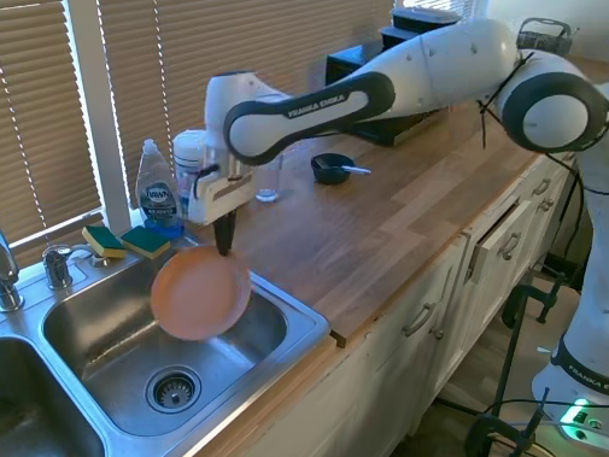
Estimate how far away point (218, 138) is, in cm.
84.7
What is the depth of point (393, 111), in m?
0.701
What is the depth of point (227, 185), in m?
0.890
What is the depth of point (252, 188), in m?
0.978
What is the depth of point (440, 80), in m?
0.667
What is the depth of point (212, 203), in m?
0.853
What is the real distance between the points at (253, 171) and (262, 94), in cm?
19.2
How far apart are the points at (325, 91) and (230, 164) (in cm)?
23.4
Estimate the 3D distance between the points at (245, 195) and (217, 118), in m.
0.190
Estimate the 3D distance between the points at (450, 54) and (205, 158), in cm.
43.0
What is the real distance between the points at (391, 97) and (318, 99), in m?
0.100
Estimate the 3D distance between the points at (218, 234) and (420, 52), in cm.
48.3
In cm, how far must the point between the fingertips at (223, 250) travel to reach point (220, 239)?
3.2
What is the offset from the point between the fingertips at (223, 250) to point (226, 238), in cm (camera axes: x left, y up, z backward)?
-0.5, 2.7, 2.6
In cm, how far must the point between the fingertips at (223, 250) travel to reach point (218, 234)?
4.3
